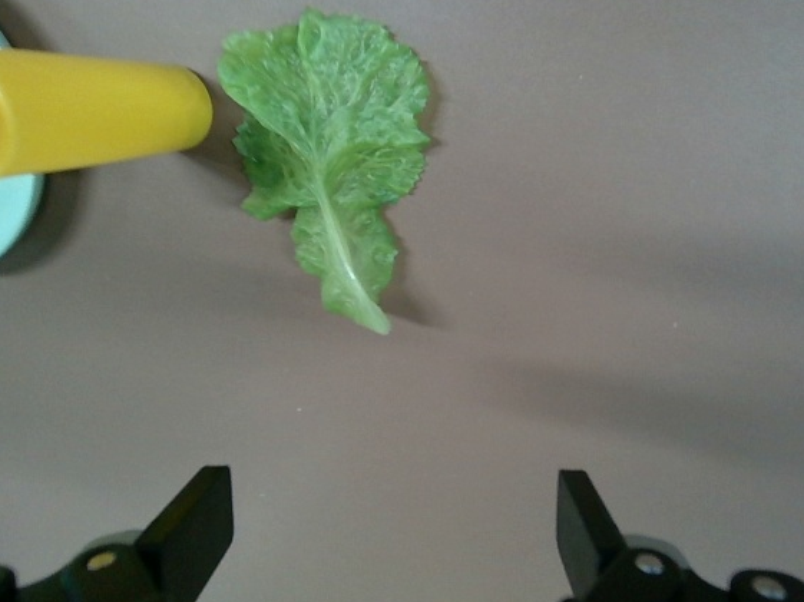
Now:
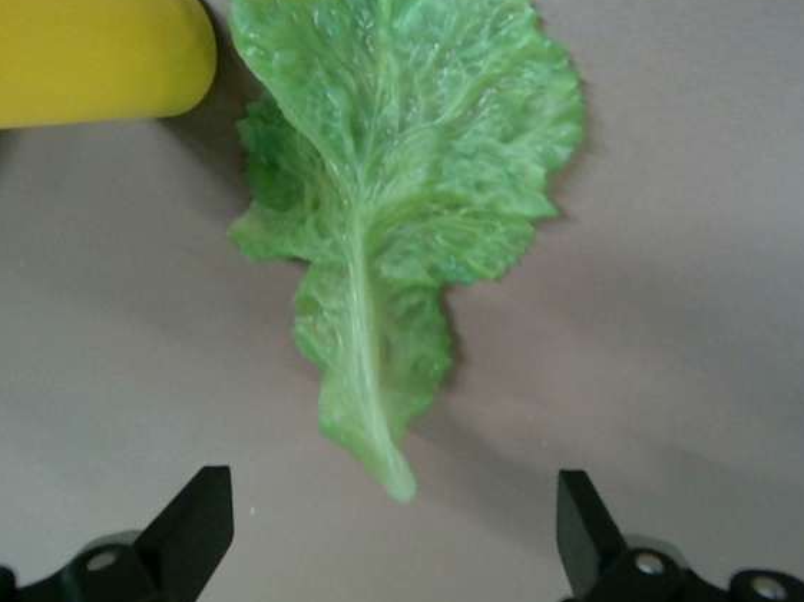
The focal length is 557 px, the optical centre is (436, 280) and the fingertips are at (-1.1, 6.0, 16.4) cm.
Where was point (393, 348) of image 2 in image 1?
[357, 247]
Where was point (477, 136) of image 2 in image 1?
[372, 106]
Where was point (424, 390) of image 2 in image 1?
[384, 272]
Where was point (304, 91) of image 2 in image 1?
[269, 106]
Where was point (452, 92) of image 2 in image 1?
[352, 86]
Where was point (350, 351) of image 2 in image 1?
[331, 252]
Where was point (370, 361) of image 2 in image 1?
[344, 254]
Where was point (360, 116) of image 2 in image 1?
[304, 113]
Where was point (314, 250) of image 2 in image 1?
[296, 197]
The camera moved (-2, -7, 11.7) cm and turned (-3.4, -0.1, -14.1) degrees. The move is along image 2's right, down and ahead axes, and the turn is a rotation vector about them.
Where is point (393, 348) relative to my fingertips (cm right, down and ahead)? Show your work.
Same point in image 1: (357, 247)
Lens distortion: small
With the camera's turn undone = (357, 247) rotated by (3.4, 0.1, 14.1) degrees = (372, 196)
Disparity in y = 196 − 348 = -152 px
Pixels from centre = 196 − 280 = -84 px
Depth = (focal length × move down − pixels from centre × move ahead) / disparity = (557 × (-7) − (-84) × 11.7) / (-152) = (-3899 − (-982.8)) / (-152) = -2916.2 / (-152) = 19.2 cm
Right of the camera = (x − centre x) × depth / focal length = (393 − 436) × 19.2 / 557 = -1.5 cm
Down from the camera = (y − centre y) × depth / focal length = (348 − 280) × 19.2 / 557 = 2.3 cm
From the fingertips = (right, down, depth) − fingertips = (-1.5, 2.3, 19.2) − (-1.1, 6.0, 16.4) = (-0.4, -3.7, 2.8) cm
Between the fingers? no
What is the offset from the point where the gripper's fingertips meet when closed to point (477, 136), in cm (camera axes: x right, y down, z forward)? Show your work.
Same point in image 1: (372, 106)
Lens distortion: small
With the camera's turn undone = (372, 106) rotated by (3.4, 0.1, 14.1) degrees = (421, 59)
Disparity in y = 59 − 136 = -77 px
Pixels from centre = 59 − 280 = -221 px
Depth = (focal length × move down − pixels from centre × move ahead) / disparity = (557 × (-7) − (-221) × 11.7) / (-77) = (-3899 − (-2585.7)) / (-77) = -1313.3 / (-77) = 17.1 cm
Right of the camera = (x − centre x) × depth / focal length = (477 − 436) × 17.1 / 557 = 1.3 cm
Down from the camera = (y − centre y) × depth / focal length = (136 − 280) × 17.1 / 557 = -4.4 cm
From the fingertips = (right, down, depth) − fingertips = (1.3, -4.4, 17.1) − (-1.1, 6.0, 16.4) = (2.4, -10.4, 0.7) cm
Between the fingers? no
